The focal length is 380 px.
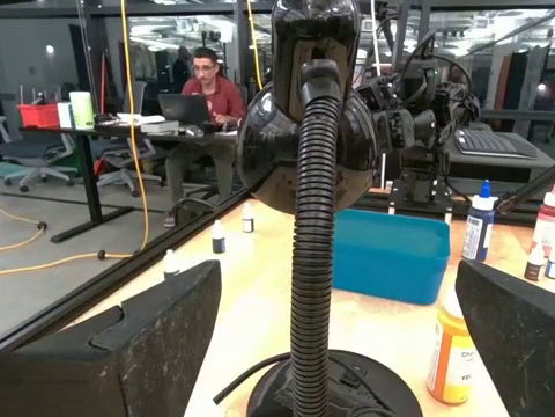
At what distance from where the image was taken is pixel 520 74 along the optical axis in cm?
290.2

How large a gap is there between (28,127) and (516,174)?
2.74 meters

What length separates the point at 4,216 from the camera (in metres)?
3.16

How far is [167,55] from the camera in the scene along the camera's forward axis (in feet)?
12.11

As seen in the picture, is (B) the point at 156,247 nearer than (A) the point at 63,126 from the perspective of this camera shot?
Yes

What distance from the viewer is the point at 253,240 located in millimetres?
610

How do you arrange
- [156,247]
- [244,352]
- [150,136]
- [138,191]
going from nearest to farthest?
[244,352]
[156,247]
[150,136]
[138,191]

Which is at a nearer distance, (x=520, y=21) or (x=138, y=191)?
(x=520, y=21)

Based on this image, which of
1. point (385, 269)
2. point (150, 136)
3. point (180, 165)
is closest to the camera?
point (385, 269)

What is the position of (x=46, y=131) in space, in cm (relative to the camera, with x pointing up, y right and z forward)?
(48.8, -145.8, 250.0)

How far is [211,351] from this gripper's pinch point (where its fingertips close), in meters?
0.29

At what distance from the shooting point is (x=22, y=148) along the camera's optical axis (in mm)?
3772

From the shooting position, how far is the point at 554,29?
2.78 m

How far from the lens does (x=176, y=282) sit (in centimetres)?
8.9

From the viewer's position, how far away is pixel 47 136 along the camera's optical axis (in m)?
3.85

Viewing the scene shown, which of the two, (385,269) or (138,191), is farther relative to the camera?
(138,191)

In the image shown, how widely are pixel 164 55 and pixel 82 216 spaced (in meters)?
1.69

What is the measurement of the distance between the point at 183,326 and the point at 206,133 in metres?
2.20

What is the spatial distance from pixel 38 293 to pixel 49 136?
236.6 cm

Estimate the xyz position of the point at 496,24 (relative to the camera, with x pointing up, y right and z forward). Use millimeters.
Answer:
(1477, 1763, 2867)

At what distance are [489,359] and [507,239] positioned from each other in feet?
2.03

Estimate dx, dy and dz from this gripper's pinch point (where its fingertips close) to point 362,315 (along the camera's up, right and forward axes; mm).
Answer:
(-99, 76, 303)

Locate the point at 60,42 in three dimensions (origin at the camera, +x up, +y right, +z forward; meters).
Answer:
(1.629, -2.118, 3.859)

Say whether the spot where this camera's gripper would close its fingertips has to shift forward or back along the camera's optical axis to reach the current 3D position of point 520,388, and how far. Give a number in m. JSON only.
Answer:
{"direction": "back", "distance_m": 0.033}

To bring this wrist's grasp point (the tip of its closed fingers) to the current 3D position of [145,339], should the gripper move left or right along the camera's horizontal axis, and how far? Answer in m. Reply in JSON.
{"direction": "left", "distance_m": 0.043}

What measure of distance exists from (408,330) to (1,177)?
445.4 centimetres

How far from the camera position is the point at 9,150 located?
3799 mm
